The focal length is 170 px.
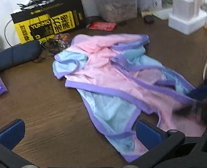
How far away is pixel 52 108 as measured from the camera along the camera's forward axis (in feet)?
0.879

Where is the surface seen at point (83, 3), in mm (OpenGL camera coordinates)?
(-54, 244, -485)

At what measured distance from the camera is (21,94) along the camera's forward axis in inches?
11.89

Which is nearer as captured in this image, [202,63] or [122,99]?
[122,99]

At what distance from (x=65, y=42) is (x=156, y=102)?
0.925 feet

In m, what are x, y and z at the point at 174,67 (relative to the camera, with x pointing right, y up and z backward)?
(0.131, 0.029, -0.301)

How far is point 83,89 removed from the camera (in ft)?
0.883

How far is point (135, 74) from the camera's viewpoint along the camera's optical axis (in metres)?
0.283

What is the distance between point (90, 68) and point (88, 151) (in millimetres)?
138

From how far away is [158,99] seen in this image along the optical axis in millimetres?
234

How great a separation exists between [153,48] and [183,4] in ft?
0.475

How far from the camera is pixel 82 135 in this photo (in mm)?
227

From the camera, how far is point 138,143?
0.199 metres

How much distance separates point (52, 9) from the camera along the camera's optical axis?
1.264 ft

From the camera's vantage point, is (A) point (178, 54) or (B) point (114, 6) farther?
(B) point (114, 6)

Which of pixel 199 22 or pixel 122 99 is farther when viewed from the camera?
pixel 199 22

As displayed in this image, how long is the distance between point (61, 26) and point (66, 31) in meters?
0.026
